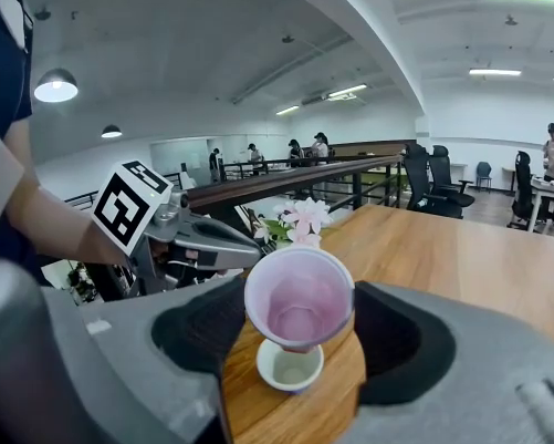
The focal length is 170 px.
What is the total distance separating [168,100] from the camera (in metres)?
3.982

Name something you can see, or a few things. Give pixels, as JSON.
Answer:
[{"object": "red cup", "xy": [298, 310]}, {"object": "small white cup", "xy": [290, 365]}]

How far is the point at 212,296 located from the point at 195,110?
6515 mm

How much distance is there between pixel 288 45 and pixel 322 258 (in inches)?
164.28

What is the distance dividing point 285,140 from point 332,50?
13.200 ft

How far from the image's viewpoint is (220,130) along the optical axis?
17.479 ft

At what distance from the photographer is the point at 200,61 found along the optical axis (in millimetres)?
2637

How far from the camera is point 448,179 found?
63.90 inches

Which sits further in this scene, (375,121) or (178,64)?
(375,121)

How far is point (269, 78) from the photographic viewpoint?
353.0cm

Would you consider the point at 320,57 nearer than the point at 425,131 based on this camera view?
Yes

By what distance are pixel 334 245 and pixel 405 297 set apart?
499mm

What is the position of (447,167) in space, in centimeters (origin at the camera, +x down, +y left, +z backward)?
(-71.2, -246.6, -162.0)

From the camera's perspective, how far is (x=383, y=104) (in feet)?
12.723

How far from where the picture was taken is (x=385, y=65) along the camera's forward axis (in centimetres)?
124.9

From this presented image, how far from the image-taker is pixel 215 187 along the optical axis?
47.0cm

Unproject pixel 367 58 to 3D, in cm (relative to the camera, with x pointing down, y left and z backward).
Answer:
(-369.5, -199.4, -236.9)

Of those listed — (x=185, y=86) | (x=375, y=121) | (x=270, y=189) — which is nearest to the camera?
(x=270, y=189)
